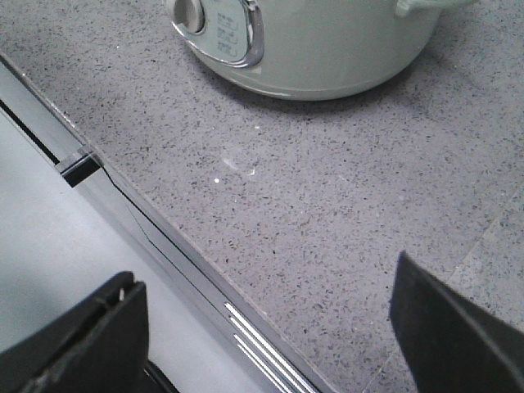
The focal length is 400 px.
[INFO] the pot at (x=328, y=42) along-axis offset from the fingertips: 206 millimetres.
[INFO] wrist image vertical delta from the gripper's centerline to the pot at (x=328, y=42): Up: 66 millimetres.
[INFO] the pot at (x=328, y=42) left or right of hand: Right.
